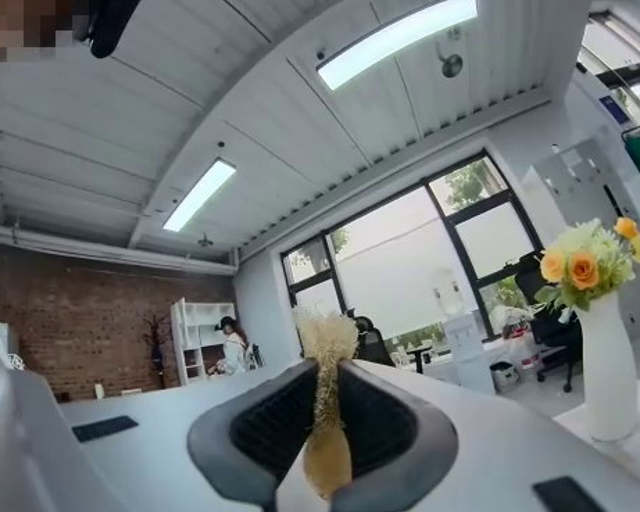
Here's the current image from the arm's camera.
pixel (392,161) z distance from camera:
246 centimeters
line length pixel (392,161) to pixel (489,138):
128 centimeters
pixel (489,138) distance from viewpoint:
191 centimeters
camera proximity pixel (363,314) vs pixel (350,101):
pixel (350,101)
